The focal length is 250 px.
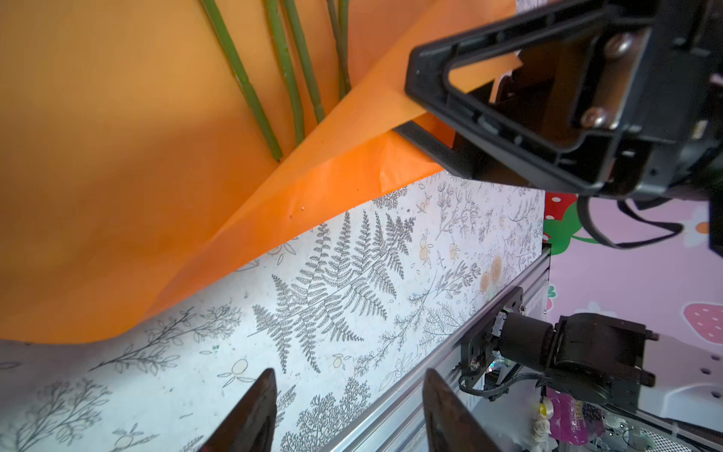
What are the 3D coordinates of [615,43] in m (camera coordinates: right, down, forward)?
(0.089, -0.061, 0.086)

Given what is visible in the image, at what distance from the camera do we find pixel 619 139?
0.090 meters

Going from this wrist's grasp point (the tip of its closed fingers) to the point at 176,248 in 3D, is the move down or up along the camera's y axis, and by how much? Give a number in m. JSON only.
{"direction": "up", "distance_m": 0.046}

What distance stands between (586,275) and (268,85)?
0.681 meters

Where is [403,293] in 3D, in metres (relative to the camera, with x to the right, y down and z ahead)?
(0.048, 0.050, 0.235)

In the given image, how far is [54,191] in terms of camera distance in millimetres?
92

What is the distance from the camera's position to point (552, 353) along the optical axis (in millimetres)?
309

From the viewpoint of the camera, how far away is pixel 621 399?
10.44 inches

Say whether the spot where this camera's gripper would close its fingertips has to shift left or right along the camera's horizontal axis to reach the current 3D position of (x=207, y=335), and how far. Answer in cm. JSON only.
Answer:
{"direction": "left", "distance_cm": 7.4}

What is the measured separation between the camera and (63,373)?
0.323ft

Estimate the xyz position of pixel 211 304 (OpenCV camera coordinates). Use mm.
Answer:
(-72, 33, 131)

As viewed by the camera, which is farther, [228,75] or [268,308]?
[268,308]

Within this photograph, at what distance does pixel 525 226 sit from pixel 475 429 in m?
0.471

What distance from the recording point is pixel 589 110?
0.303 ft

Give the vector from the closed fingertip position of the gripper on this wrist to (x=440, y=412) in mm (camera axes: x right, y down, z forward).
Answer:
(27, -3, -20)

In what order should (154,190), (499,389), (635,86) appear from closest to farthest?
(635,86), (154,190), (499,389)

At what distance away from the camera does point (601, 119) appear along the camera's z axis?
0.295 ft

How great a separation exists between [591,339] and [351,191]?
325mm

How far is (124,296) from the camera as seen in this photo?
0.352 ft

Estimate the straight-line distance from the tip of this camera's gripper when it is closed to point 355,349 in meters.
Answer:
0.113

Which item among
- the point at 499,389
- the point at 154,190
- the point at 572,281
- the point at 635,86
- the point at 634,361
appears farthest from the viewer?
the point at 572,281

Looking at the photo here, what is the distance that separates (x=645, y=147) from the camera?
9.3 centimetres

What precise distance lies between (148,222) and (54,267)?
0.105 ft

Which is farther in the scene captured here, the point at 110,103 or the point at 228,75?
the point at 228,75

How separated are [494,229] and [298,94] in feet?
1.056

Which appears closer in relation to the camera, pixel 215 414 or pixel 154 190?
pixel 154 190

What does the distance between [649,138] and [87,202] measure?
21.1cm
